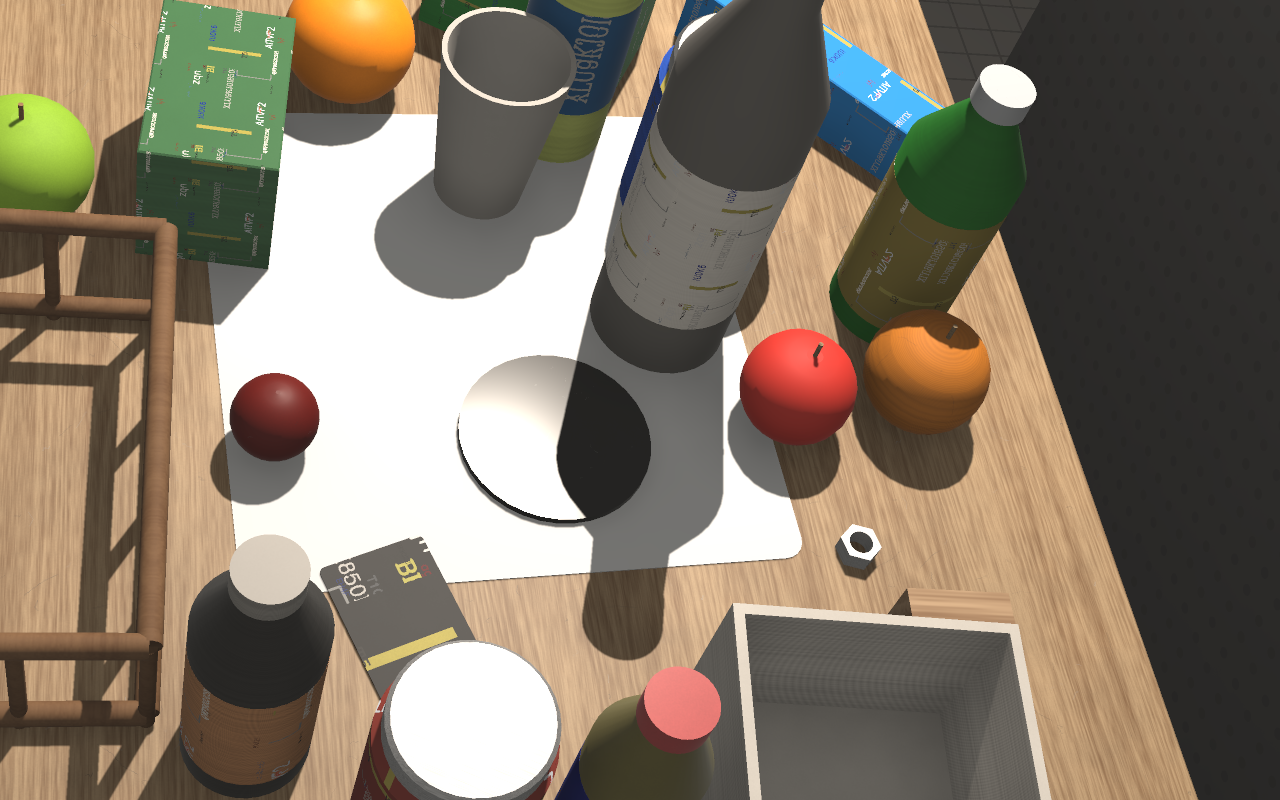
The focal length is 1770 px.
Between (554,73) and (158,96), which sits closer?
(158,96)

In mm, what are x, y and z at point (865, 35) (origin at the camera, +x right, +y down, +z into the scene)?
(147, -238, 1158)

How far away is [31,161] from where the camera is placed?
2.842 feet

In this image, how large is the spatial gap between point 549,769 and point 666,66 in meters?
0.412

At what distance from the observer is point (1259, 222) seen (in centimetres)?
119.9

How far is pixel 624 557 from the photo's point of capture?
0.885 metres

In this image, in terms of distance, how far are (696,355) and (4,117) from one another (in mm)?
371

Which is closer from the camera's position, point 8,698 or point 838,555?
point 8,698

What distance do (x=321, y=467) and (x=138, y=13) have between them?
1.051 ft

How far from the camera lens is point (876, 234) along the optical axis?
0.958m

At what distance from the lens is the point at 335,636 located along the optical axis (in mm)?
824

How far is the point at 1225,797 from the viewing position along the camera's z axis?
1235 millimetres

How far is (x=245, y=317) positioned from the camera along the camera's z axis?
0.913m

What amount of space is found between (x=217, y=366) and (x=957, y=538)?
0.396m

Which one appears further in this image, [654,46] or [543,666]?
[654,46]

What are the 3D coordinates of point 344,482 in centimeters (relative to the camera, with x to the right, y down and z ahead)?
(-14.5, 4.1, 87.1)

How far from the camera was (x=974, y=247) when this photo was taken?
94.0 centimetres
